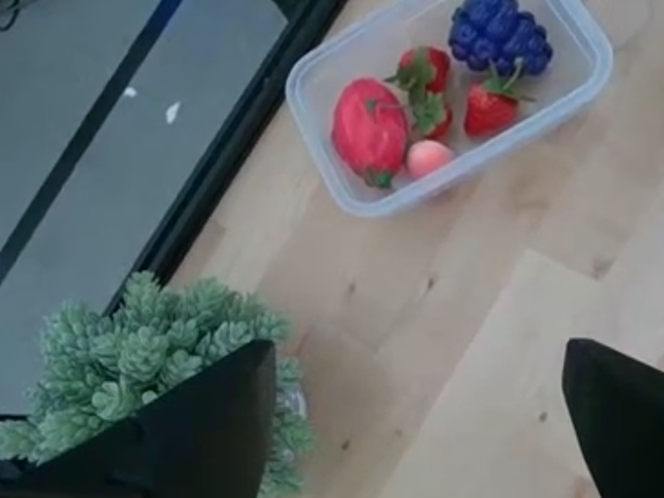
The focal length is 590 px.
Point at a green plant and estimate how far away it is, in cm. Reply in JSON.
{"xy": [121, 356], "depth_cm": 26.2}
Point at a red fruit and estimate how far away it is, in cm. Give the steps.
Location: (373, 126)
Edges: (362, 177), (378, 80)
Apparent span = √((378 − 362)² + (177 − 80)²) = 98 px
Physical span ≈ 6.2 cm
Depth = focal length × physical span ÷ apparent span = 590 × 6.2 ÷ 98 = 37.3 cm
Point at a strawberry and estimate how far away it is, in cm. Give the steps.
Location: (425, 62)
Edges: (396, 69), (449, 69)
Apparent span = 449 − 396 = 53 px
Physical span ≈ 3.4 cm
Depth = focal length × physical span ÷ apparent span = 590 × 3.4 ÷ 53 = 37.8 cm
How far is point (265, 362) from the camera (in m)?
0.098
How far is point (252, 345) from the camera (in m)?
0.103
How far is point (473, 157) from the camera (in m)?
0.323
